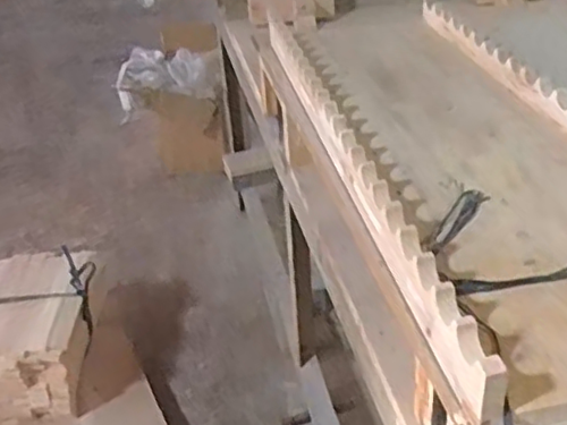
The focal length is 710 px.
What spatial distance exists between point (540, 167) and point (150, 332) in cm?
141.9

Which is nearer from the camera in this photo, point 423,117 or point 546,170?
point 546,170

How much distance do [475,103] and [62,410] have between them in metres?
1.14

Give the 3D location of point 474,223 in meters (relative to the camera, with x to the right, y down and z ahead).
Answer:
(0.216, 0.013, 0.783)

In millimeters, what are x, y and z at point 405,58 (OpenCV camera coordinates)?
(223, -283, 1281)

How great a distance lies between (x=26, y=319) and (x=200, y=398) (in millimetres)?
514

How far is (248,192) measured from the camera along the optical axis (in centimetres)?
257.2

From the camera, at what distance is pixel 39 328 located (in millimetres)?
1575

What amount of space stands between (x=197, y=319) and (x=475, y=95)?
1.26 meters

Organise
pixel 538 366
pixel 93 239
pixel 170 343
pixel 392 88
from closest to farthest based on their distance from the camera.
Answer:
pixel 538 366
pixel 392 88
pixel 170 343
pixel 93 239

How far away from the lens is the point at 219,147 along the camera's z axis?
2818 millimetres

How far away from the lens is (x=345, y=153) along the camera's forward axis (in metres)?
0.90

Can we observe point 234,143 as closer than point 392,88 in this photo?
No

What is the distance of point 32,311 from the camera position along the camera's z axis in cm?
163.5

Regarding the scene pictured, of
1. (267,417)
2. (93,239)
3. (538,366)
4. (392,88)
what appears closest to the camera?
(538,366)

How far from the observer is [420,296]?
2.160ft

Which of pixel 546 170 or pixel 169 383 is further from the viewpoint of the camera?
pixel 169 383

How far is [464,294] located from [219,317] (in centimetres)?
152.0

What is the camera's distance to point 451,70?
121.7 centimetres

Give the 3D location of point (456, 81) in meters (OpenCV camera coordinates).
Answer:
(0.291, -0.222, 1.172)

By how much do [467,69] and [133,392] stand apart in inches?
42.95

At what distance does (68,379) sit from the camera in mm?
1599

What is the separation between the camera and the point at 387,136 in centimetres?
100.8
